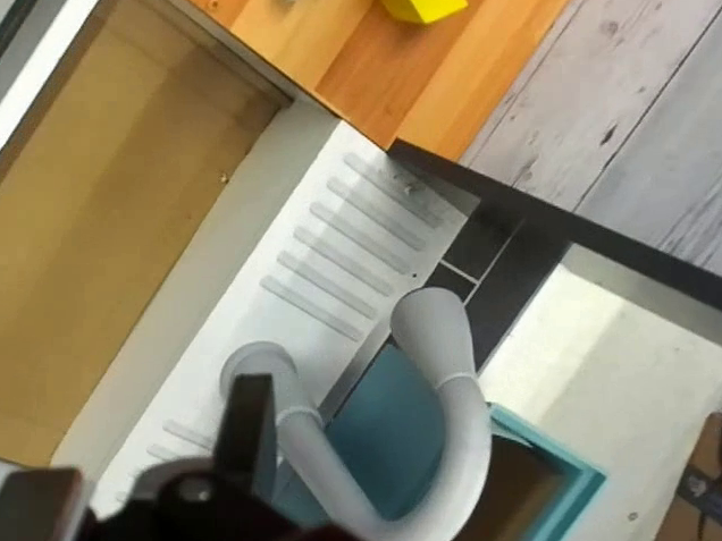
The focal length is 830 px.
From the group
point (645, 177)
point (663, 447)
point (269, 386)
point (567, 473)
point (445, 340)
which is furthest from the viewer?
point (663, 447)

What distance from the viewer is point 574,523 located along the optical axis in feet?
1.467

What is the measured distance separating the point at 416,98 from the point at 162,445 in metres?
0.272

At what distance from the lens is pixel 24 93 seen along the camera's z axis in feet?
1.454

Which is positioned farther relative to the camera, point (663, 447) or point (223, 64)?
point (663, 447)

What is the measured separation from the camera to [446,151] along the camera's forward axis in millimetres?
543

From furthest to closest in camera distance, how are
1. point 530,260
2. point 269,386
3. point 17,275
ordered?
point 17,275 → point 530,260 → point 269,386

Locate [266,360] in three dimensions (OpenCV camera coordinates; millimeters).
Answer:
(-59, 56, 520)

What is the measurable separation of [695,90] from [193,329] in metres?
0.317

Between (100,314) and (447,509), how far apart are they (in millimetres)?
329

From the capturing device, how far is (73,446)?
0.580 meters

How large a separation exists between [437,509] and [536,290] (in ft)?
0.592

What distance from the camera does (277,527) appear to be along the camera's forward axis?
0.098 m

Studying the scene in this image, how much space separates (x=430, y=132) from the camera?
0.533 metres

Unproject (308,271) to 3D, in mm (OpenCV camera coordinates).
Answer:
(-34, 1, 532)

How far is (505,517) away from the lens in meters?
0.465

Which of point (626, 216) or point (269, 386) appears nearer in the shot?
point (269, 386)

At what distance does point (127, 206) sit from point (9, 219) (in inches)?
2.96

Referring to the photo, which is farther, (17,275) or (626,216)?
(17,275)

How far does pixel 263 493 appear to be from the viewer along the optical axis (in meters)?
0.132

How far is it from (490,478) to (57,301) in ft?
1.016

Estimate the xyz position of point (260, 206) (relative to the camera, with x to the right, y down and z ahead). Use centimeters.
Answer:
(-6.4, -4.0, 53.6)

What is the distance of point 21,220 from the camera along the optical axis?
0.532 m
